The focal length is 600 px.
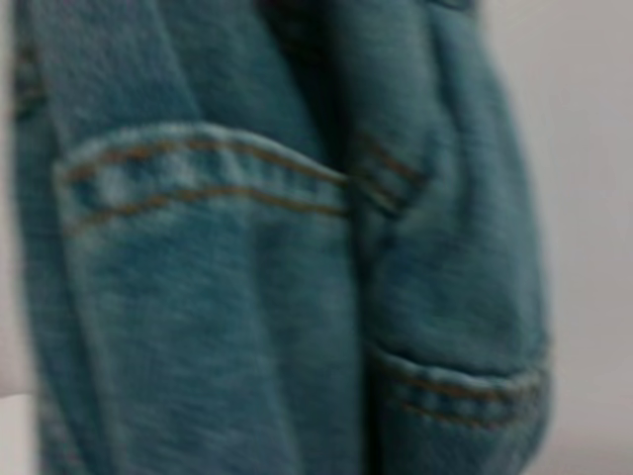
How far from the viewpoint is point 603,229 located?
35.3cm

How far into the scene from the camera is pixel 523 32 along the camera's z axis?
1.114 ft

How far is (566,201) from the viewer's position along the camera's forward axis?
0.354m

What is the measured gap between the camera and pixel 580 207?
353 millimetres

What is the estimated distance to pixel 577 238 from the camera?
35.9 centimetres

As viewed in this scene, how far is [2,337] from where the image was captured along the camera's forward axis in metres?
0.619

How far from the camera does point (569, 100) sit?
33.9 cm
